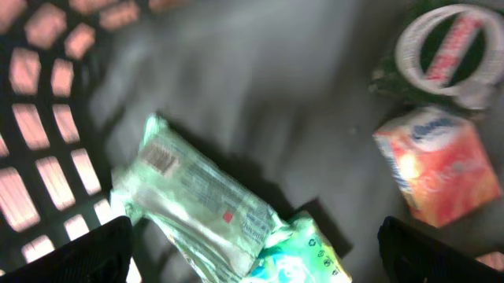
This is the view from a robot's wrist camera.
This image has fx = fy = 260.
Prompt: To bring the orange box at (437, 170) to the pale green packet, is the motion to the right or to the left in the image?
Response: left

Prompt: Look at the round green-and-white container at (450, 51): is the pale green packet to its left or its right in the photo?
Response: left

Prompt: Take the round green-and-white container at (450, 51) as the reference point: in the frame, is the orange box at (437, 170) up or down from it?
Response: down

Prompt: Direction in the image for moving the round green-and-white container at (450, 51) to the pale green packet? Answer up or down.
Response: down

Prompt: If the gripper moves 6 inches forward, will its fingertips overshoot the orange box at (437, 170)? (yes/no)
Response: Yes

